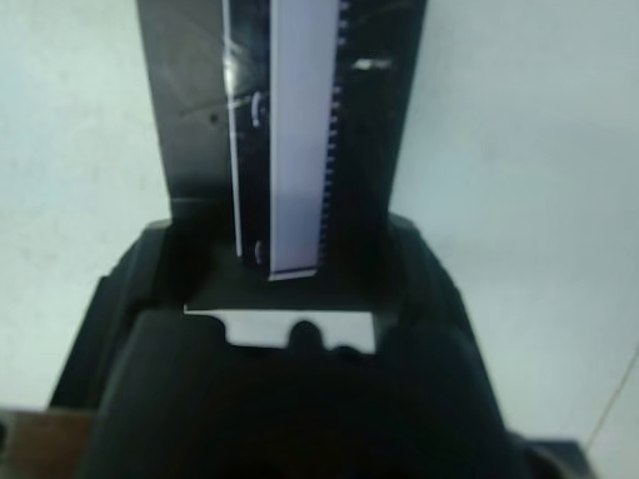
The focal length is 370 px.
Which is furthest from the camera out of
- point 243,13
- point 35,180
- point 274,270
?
point 35,180

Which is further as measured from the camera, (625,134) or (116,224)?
(625,134)

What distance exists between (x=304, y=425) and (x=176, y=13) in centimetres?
7.7

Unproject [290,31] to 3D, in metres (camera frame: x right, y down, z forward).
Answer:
(-0.006, -0.041, 0.075)

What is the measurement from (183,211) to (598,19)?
179 mm

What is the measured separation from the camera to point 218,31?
0.073 m

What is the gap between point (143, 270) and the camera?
7.8 centimetres

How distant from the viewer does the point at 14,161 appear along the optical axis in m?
0.123

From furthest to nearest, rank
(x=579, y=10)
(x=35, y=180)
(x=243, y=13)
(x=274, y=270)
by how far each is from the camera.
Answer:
(x=579, y=10)
(x=35, y=180)
(x=274, y=270)
(x=243, y=13)

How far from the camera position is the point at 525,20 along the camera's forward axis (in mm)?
151

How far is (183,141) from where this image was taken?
0.083 metres

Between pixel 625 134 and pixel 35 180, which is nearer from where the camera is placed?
pixel 35 180

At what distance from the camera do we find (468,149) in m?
0.156

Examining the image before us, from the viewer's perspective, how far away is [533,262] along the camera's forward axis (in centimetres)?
17.3

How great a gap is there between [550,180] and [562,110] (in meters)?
0.028

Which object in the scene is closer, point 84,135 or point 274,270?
point 274,270

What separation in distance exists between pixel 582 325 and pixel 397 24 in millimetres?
175

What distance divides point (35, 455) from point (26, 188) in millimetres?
116

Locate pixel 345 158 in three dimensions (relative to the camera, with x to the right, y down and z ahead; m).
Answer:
(0.006, -0.019, 0.089)

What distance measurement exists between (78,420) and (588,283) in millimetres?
206

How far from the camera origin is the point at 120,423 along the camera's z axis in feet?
0.139

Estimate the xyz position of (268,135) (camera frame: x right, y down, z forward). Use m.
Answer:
(-0.012, -0.024, 0.084)

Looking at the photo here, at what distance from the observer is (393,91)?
8.4 centimetres
